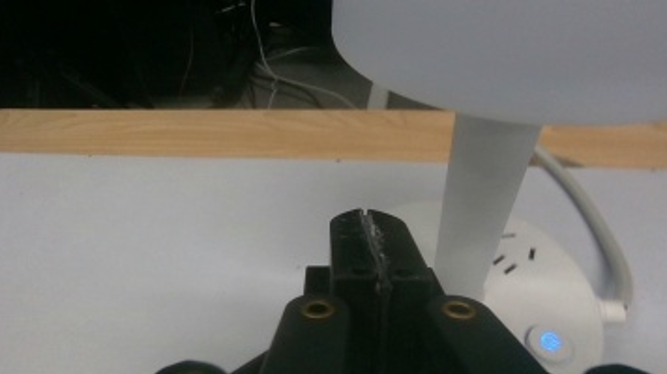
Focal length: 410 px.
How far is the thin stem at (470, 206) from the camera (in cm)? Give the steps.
Physical size ~ 2.1 cm
Edge pixels: (442, 201), (509, 213)
Size in pixels = sqrt((509 - 442)**2 + (213 - 201)**2) = 68 px
Depth = focal length * physical size / size in pixels = 410 * 2.1 / 68 = 12.7 cm
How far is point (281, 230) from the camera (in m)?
0.250
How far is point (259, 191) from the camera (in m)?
0.276
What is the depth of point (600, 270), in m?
0.212
